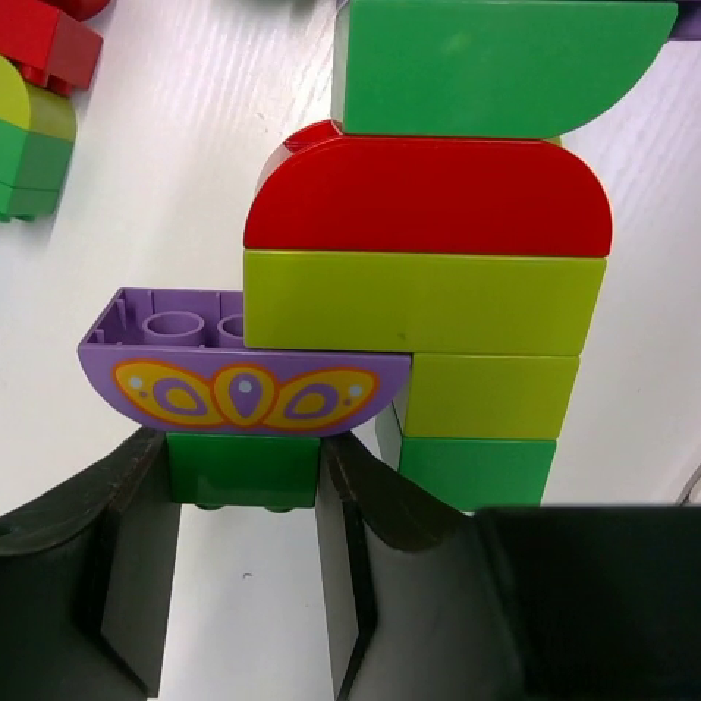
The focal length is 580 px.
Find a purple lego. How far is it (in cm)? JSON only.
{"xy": [166, 357], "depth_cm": 10.7}
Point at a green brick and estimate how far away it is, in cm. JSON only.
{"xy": [19, 157], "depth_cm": 18.9}
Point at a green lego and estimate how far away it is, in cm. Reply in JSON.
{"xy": [217, 470], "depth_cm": 12.2}
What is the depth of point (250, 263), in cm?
10.0
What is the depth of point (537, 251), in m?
0.098
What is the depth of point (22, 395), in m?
0.242
